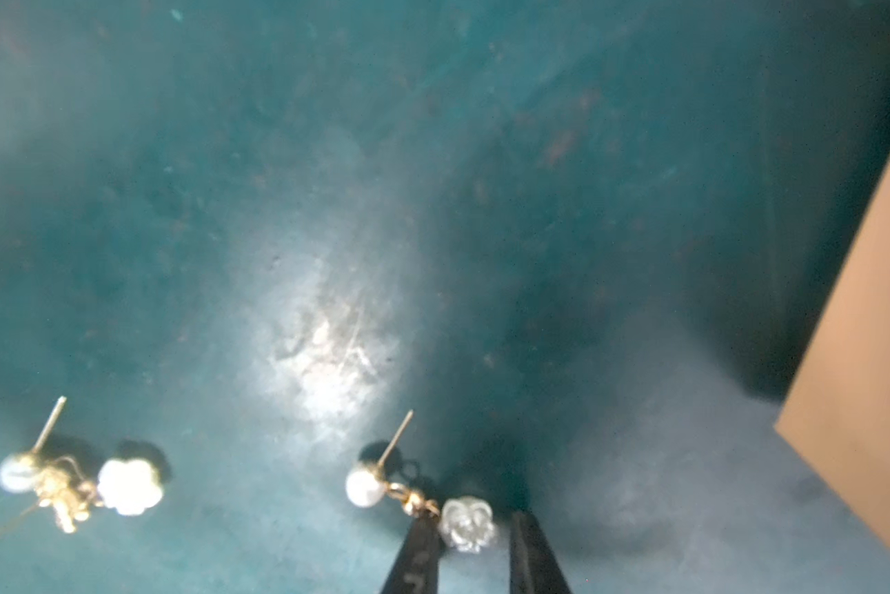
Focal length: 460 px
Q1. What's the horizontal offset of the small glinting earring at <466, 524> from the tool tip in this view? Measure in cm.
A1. left by 0.2 centimetres

